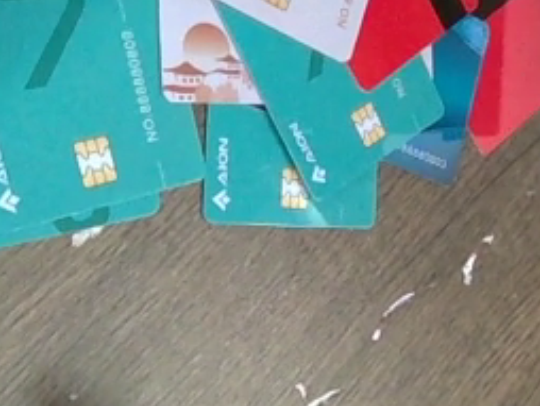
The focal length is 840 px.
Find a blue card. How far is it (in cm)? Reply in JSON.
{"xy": [430, 154], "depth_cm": 25.4}
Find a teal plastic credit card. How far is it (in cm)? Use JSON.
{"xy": [334, 126], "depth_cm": 23.4}
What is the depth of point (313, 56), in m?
0.229
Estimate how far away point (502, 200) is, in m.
0.273
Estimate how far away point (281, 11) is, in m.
0.221
